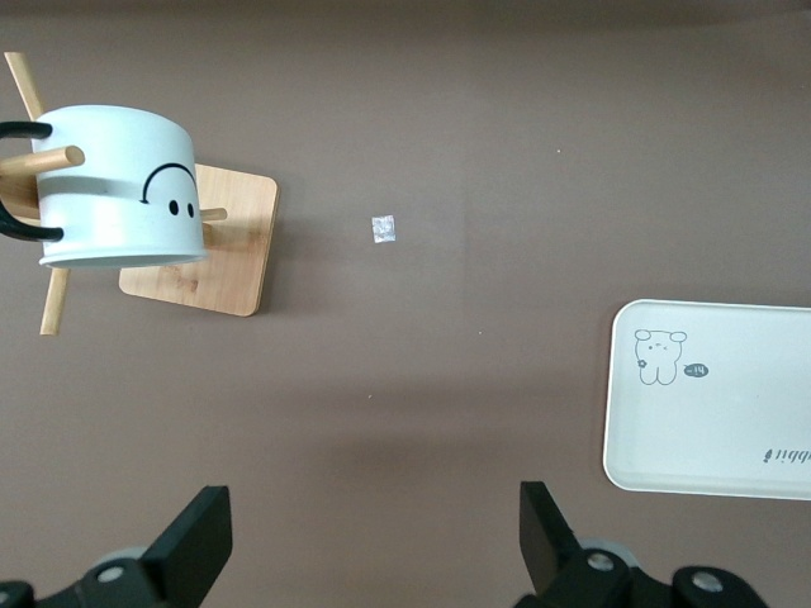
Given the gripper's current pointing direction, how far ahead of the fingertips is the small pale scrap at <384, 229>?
Estimated 0.406 metres.
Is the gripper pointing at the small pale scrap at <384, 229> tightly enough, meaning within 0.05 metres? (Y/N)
N
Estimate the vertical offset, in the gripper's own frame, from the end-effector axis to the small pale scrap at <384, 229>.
You'd move 0.118 metres up.
